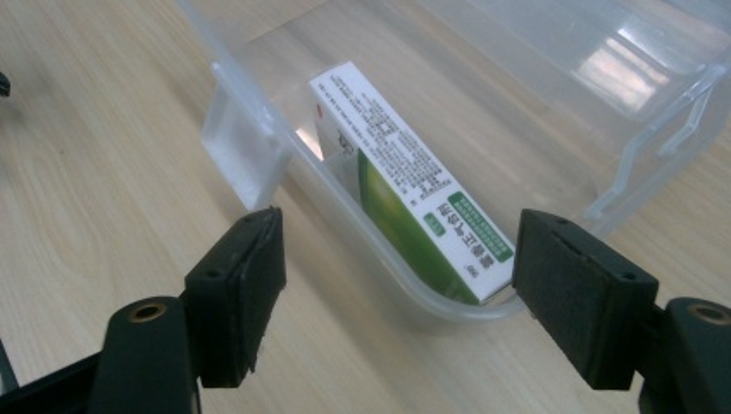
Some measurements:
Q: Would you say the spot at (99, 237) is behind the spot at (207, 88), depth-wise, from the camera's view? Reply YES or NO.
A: NO.
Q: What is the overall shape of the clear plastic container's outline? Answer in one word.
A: Rectangular
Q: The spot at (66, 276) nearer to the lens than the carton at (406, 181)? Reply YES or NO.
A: NO.
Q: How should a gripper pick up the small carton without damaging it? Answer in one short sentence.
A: Grip it gently by two opposite sides so the cardboard isn't crushed.
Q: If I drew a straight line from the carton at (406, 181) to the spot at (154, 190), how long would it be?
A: 212 mm.
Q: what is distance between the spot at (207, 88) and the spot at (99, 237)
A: 149 mm.
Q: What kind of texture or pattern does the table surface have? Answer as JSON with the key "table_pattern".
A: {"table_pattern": "wood grain"}
